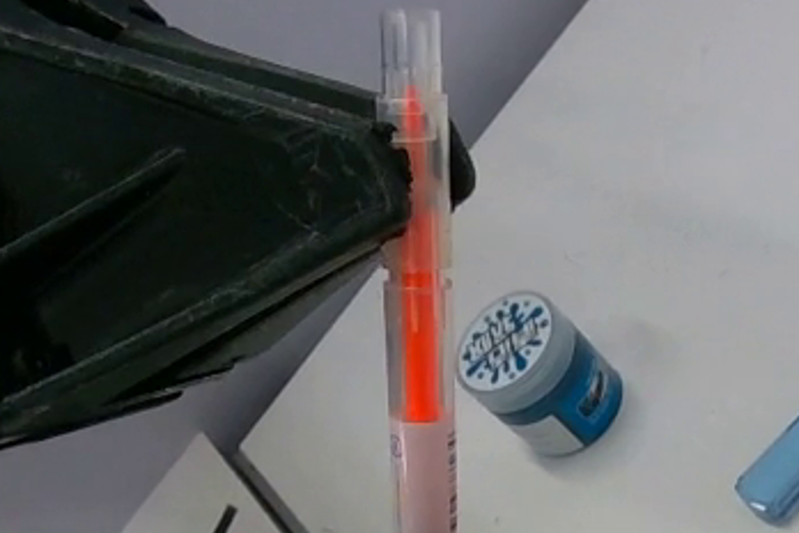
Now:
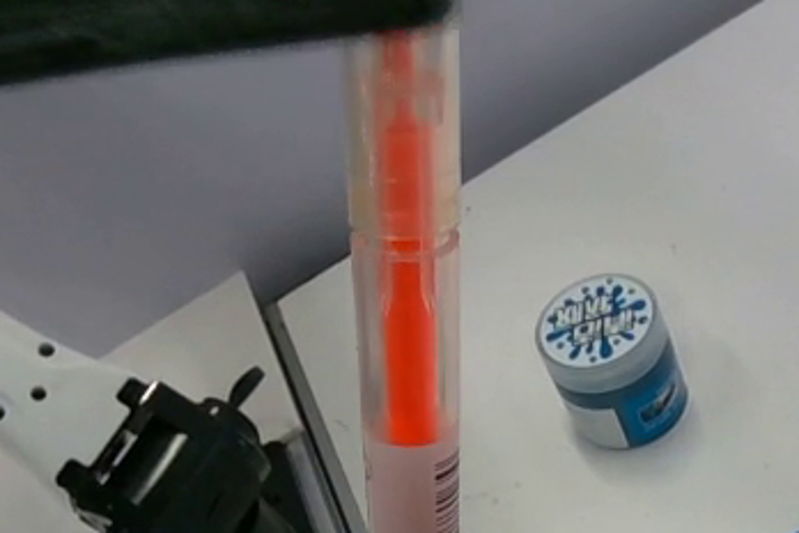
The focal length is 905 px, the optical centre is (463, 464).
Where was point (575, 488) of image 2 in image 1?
[549, 503]
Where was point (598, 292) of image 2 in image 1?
[498, 316]
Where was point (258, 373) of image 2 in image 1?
[231, 510]
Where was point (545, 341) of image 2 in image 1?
[466, 377]
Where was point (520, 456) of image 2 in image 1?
[491, 494]
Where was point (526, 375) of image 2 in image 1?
[474, 420]
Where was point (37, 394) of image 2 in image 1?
out of view
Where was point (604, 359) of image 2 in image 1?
[522, 371]
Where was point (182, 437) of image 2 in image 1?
out of view
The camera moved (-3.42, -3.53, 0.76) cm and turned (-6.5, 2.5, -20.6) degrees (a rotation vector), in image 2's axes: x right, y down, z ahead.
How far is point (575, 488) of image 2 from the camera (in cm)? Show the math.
Same point in image 1: (549, 503)
Lens distortion: small
Corrected for the turn = (549, 503) rotated by (6.5, -2.5, 20.6) degrees = (509, 423)
Disparity in x = 509 − 575 = -66 px
Pixels from centre = 509 − 463 = 46 px
Depth = (focal length × move right − pixels from centre × move ahead) ÷ disparity = (905 × (-3.42) − 46 × 0.76) ÷ (-66) = (-3095.1 − 34.96) ÷ (-66) = -3130.06 ÷ (-66) = 47.4 cm
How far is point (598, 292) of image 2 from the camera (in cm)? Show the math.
Same point in image 1: (498, 316)
Lens distortion: small
Corrected for the turn = (498, 316) rotated by (6.5, -2.5, 20.6) degrees = (529, 226)
Disparity in x = 529 − 598 = -69 px
Pixels from centre = 529 − 463 = 66 px
Depth = (focal length × move right − pixels from centre × move ahead) ÷ disparity = (905 × (-3.42) − 66 × 0.76) ÷ (-69) = (-3095.1 − 50.16) ÷ (-69) = -3145.26 ÷ (-69) = 45.6 cm
